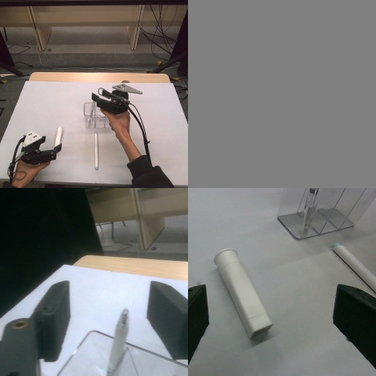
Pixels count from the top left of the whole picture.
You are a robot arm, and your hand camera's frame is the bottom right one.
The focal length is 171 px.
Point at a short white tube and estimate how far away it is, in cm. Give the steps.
Location: (243, 291)
Edges: (231, 297), (253, 285)
Apparent span = sqrt((253 - 231)**2 + (297 - 285)**2) = 25 px
Real span ~ 2.3 cm
Distance = focal length * real span / apparent span = 171 * 2.3 / 25 = 15.7 cm
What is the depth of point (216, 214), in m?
0.249
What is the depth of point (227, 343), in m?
0.145
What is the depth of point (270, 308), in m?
0.172
